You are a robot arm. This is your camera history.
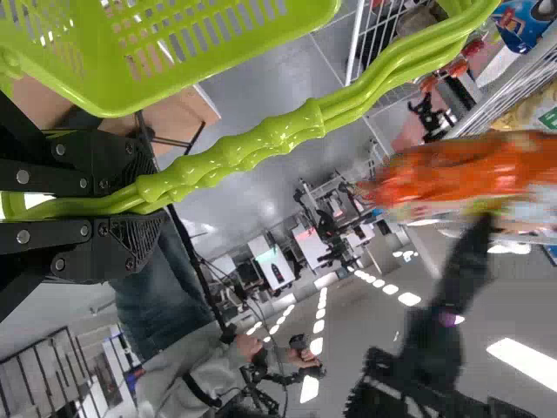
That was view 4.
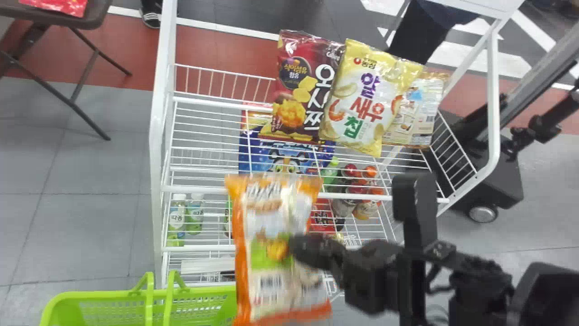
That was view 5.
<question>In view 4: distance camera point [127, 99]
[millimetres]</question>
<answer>approx. 323 mm</answer>
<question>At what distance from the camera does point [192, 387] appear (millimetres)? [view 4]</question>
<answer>approx. 1071 mm</answer>
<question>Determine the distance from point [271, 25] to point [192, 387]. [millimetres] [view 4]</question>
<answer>approx. 1092 mm</answer>
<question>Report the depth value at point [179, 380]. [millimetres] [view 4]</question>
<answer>approx. 1091 mm</answer>
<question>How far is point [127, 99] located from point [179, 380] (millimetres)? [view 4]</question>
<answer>approx. 1030 mm</answer>
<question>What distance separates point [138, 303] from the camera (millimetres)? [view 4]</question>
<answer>approx. 1116 mm</answer>
